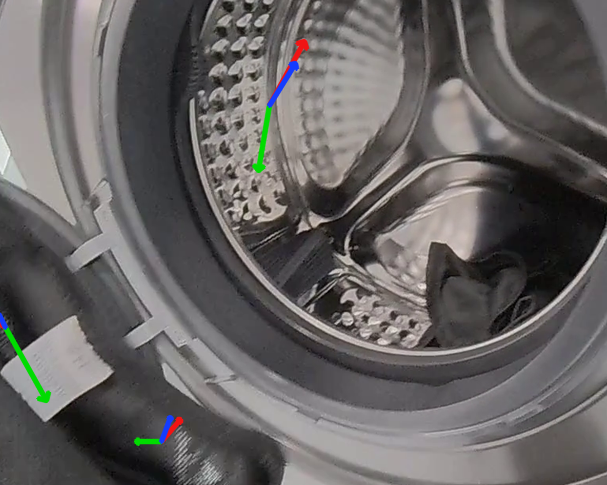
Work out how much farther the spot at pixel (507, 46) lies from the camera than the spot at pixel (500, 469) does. Depth-wise, the spot at pixel (507, 46) exceeds the spot at pixel (500, 469) by 16.4 centimetres.
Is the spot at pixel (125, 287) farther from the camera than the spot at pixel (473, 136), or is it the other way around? Of the spot at pixel (125, 287) and the spot at pixel (473, 136), the one with the larger depth is the spot at pixel (473, 136).
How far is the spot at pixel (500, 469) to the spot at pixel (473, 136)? Taking depth into account, the spot at pixel (500, 469) and the spot at pixel (473, 136) are 33.1 centimetres apart.
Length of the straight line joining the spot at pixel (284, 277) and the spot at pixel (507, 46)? The distance separating the spot at pixel (284, 277) and the spot at pixel (507, 46) is roughly 33.1 centimetres.
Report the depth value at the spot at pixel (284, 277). In camera coordinates, the spot at pixel (284, 277) has a depth of 46.6 centimetres.
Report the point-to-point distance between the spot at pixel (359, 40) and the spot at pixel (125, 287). The actual distance between the spot at pixel (359, 40) and the spot at pixel (125, 287) is close to 35.8 centimetres.
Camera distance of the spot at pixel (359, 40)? The distance from the camera to the spot at pixel (359, 40) comes out to 47.0 centimetres.
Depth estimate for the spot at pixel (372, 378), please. Along the camera's viewing axis, the spot at pixel (372, 378) is 29.2 centimetres out.
